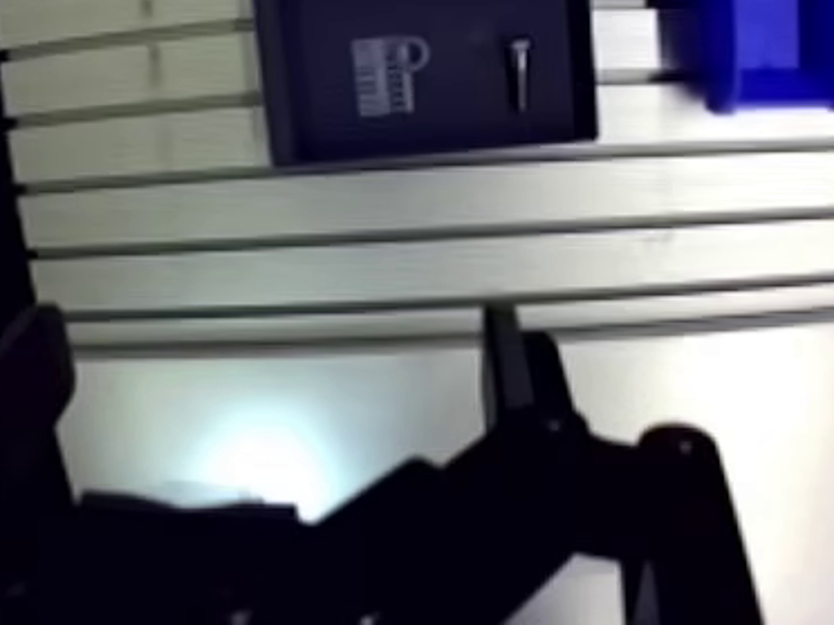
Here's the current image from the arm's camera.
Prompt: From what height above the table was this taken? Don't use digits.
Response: Twenty-two inches

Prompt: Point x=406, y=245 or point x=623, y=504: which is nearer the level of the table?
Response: Point x=406, y=245

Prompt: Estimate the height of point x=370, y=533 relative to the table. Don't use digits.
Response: Nineteen inches

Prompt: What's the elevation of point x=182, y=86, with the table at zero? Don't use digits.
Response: Zero inches

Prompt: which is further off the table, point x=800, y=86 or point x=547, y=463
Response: Point x=547, y=463

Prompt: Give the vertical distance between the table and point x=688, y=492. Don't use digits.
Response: Eighteen inches

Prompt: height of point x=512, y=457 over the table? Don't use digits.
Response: Eighteen inches

